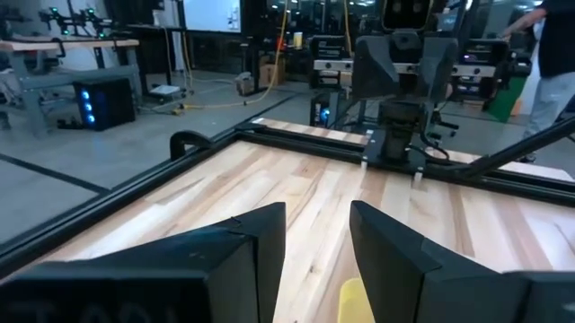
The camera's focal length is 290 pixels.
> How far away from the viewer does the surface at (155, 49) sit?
About 4.23 m
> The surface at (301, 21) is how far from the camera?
About 4.54 m
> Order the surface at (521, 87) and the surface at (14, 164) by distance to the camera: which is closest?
The surface at (14, 164)
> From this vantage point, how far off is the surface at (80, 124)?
About 3.09 m
